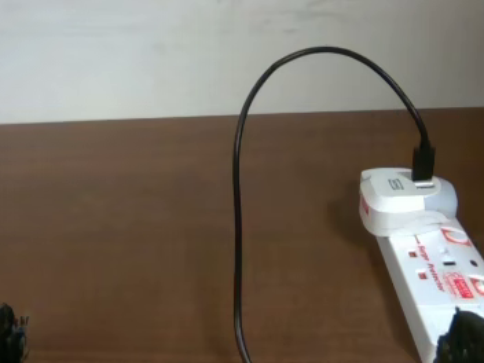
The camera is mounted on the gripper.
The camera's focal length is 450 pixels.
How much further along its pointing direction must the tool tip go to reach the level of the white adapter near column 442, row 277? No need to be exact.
7 inches
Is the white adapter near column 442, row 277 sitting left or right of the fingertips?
right
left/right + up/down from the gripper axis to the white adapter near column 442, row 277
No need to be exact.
right 6 inches, then down 5 inches
